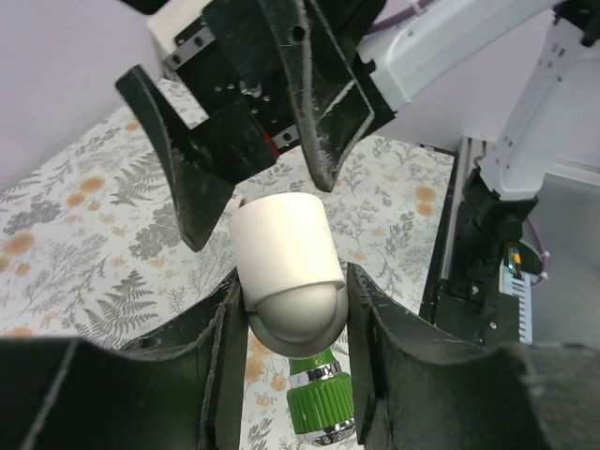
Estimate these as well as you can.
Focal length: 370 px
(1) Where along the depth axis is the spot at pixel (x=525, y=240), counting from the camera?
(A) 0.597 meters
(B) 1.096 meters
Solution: (A)
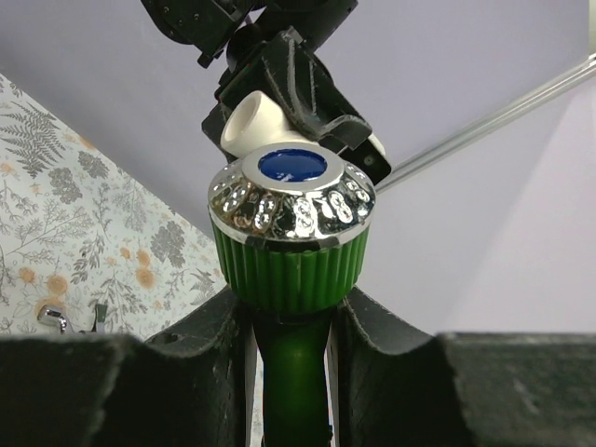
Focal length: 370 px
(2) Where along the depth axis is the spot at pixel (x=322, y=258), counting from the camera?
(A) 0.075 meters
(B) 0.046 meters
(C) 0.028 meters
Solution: (A)
